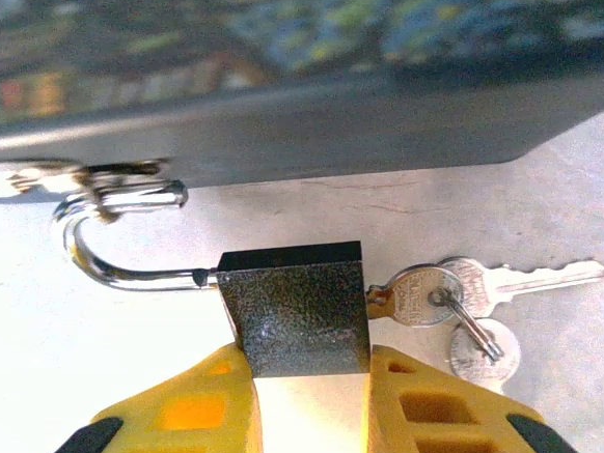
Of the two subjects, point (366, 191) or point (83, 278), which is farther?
point (83, 278)

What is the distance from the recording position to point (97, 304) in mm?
123

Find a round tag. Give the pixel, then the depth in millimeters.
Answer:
(482, 355), 97 millimeters

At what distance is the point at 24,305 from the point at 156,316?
0.155 ft

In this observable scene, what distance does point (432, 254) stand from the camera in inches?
3.91

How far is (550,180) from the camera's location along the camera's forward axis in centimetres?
9.2

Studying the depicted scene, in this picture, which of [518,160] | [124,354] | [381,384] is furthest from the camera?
[124,354]

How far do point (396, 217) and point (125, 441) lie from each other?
0.238 feet

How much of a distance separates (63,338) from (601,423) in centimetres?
14.5

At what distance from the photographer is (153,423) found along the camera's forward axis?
63mm

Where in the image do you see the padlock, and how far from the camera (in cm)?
(295, 306), 8.0 cm

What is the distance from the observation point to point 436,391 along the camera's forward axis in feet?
0.232

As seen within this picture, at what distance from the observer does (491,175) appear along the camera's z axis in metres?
0.096

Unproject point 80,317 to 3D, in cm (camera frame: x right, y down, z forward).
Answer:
(-6.7, 2.8, 12.4)

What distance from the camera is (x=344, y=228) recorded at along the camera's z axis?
0.342 feet

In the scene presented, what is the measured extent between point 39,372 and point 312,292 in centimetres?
10.4

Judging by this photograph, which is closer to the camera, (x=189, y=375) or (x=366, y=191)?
(x=189, y=375)

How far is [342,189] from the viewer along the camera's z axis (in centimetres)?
10.4

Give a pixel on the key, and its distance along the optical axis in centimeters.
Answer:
[419,296], 10.0 centimeters

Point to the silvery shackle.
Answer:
(102, 264)

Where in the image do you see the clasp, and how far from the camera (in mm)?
(114, 192), 71 mm

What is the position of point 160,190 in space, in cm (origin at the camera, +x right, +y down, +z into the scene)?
(-2.5, -0.6, 7.2)
